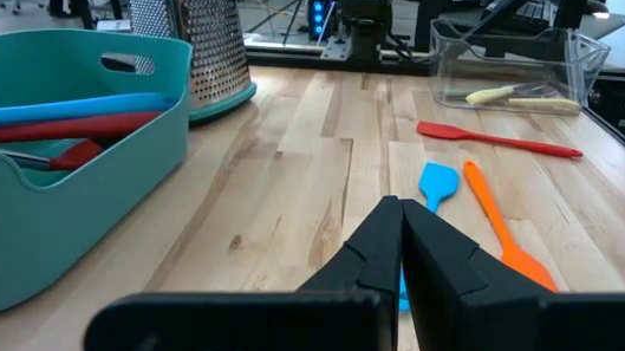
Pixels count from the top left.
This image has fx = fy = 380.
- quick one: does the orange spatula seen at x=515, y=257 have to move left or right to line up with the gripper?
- left
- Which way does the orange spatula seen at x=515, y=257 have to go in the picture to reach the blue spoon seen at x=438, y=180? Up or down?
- up
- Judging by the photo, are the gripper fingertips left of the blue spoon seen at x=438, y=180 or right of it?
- left
